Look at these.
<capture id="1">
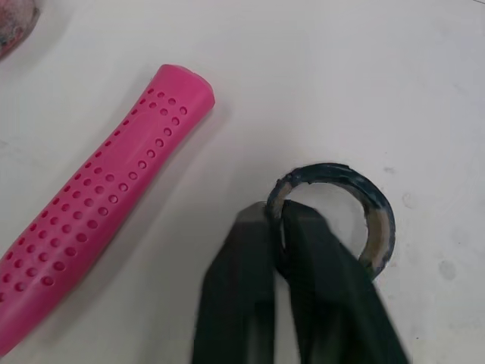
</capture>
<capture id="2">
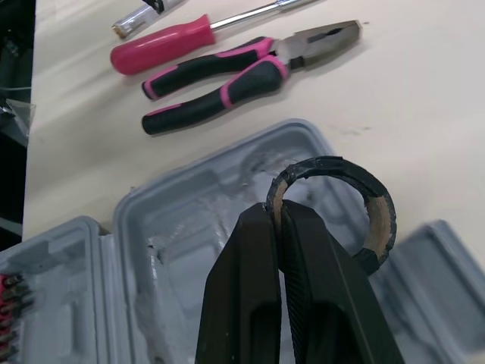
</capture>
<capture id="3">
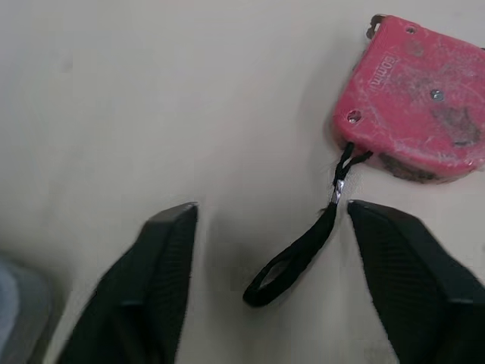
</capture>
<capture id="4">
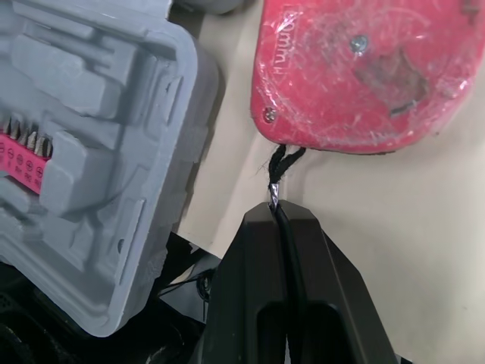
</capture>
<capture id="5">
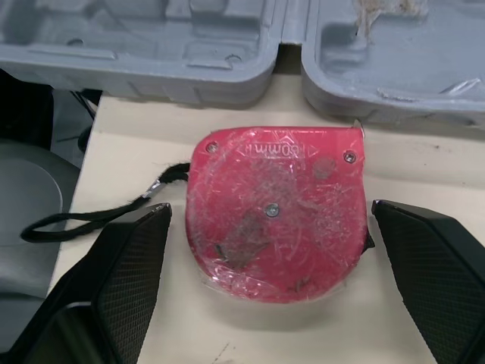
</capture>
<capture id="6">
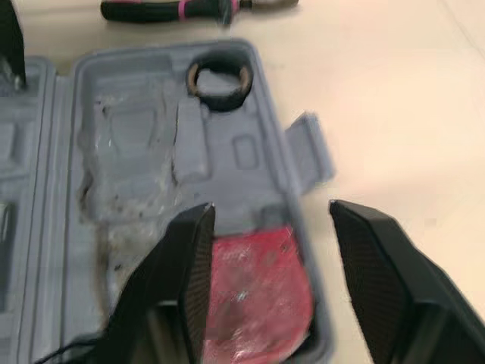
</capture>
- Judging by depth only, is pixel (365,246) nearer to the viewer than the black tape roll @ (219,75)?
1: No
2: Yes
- 2
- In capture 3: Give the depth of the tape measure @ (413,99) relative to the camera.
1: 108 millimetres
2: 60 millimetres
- 1
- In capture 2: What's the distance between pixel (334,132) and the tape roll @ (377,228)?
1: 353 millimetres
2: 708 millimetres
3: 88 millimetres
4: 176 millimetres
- 3
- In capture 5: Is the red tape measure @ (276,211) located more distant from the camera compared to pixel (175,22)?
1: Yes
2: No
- 2
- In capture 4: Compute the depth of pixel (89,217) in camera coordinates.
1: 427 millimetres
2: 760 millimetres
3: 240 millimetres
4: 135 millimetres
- 4
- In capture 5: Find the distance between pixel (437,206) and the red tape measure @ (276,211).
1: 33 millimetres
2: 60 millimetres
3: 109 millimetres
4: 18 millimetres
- 2
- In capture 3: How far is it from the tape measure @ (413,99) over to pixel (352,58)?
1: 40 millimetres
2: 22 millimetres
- 1
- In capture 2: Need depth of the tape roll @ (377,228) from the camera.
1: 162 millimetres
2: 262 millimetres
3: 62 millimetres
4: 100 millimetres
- 4
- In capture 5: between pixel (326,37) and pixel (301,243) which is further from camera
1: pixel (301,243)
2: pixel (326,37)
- 2
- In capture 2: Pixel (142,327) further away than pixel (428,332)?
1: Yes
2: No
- 1
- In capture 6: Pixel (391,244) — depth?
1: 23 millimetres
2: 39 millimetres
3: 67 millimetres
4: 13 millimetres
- 3
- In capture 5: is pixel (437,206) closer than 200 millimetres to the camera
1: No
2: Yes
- 2
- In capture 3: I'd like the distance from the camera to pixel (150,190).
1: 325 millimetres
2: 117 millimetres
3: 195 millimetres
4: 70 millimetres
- 2
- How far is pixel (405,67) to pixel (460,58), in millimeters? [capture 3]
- 21 millimetres
